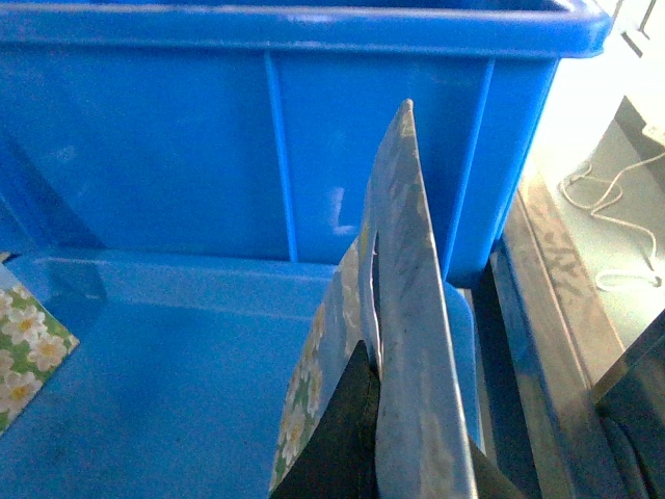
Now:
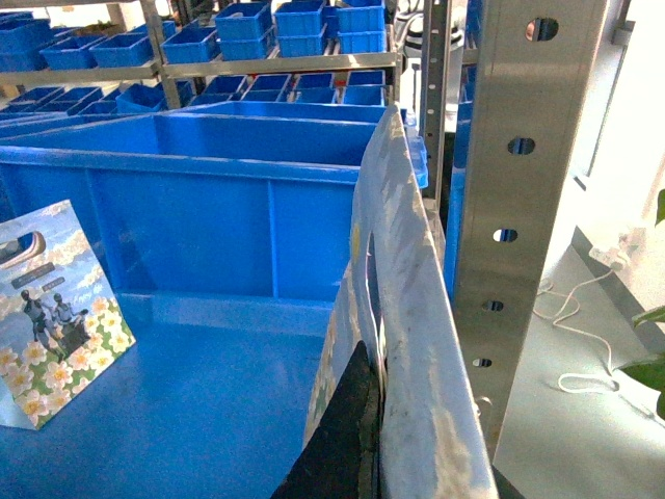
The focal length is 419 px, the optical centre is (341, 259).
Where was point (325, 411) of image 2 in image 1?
on the gripper
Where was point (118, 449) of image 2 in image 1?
out of view
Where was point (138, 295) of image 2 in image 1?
[76, 260]
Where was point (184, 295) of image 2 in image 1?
[148, 259]
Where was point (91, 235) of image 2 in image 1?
out of view
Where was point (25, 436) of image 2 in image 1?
out of view
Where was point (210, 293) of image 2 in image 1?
[188, 254]
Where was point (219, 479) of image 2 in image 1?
out of view
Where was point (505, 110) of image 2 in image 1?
out of view
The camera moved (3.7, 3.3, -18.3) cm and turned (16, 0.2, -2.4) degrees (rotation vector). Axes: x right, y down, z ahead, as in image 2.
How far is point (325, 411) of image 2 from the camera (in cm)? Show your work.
Match in image 1: it moves with the camera, so can't triangulate
Depth by eye ≈ 7.3 cm
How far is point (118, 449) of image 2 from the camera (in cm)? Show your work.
Match in image 1: out of view, so can't triangulate
Depth by eye ≈ 31.3 cm
